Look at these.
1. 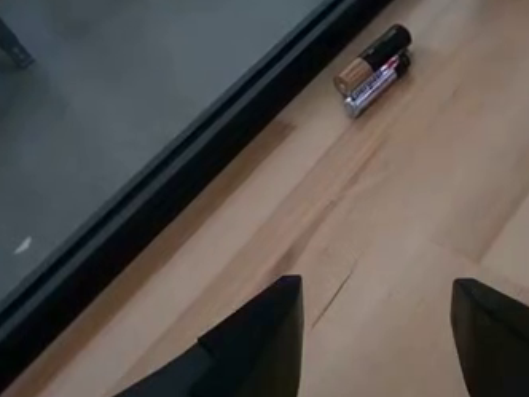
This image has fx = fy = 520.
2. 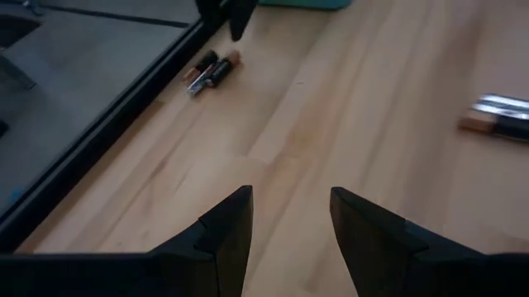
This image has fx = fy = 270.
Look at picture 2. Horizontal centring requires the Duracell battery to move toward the left.
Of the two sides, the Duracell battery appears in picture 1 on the right.
